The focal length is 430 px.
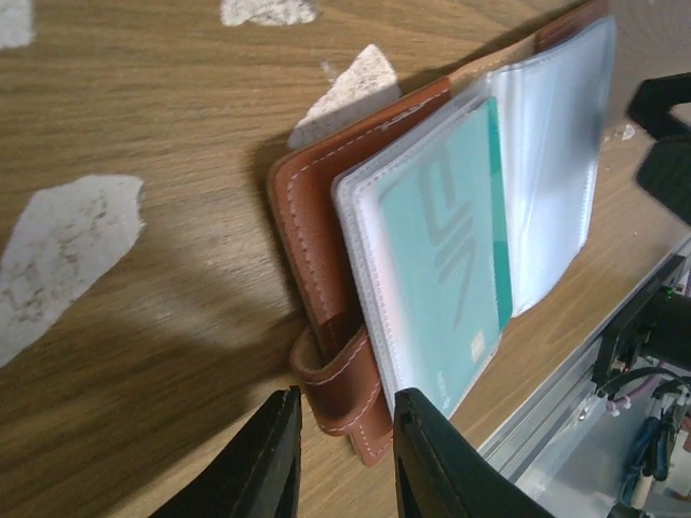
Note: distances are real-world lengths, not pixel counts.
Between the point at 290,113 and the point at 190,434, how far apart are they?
71mm

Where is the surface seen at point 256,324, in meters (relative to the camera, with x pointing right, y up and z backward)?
(-0.019, -0.013, -0.094)

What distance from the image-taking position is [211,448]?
0.096 metres

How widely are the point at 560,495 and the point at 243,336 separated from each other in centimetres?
42.5

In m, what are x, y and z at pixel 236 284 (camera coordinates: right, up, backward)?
(-0.022, -0.004, -0.088)

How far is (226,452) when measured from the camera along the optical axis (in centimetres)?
6.6

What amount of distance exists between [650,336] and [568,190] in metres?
0.287

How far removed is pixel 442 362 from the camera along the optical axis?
0.408ft

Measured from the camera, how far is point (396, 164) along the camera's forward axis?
88 millimetres

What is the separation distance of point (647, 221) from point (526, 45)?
259 millimetres

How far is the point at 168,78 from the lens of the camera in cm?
6.7

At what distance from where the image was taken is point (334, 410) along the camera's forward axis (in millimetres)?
97

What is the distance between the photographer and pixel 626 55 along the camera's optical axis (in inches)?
7.60

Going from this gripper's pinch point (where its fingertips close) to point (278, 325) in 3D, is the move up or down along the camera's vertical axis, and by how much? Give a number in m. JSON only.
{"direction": "up", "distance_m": 0.020}

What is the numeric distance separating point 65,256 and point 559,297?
0.758 ft

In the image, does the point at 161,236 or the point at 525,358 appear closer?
the point at 161,236

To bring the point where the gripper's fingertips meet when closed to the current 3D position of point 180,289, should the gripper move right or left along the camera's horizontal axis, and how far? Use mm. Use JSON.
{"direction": "left", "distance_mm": 31}

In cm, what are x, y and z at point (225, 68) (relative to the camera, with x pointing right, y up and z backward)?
(-2.1, 3.4, -7.3)

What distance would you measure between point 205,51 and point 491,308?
0.116 metres

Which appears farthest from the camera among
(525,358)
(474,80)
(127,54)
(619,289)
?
(619,289)

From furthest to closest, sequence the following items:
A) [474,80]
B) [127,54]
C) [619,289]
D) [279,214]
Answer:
[619,289] → [474,80] → [279,214] → [127,54]

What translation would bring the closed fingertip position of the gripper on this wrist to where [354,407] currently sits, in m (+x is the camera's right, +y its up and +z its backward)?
(0.002, 0.000, -0.005)

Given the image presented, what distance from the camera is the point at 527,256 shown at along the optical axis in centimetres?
15.7

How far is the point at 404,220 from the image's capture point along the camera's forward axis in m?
0.094

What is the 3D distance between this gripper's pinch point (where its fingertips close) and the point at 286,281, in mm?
33

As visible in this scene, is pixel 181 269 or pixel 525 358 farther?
pixel 525 358

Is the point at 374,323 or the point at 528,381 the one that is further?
the point at 528,381
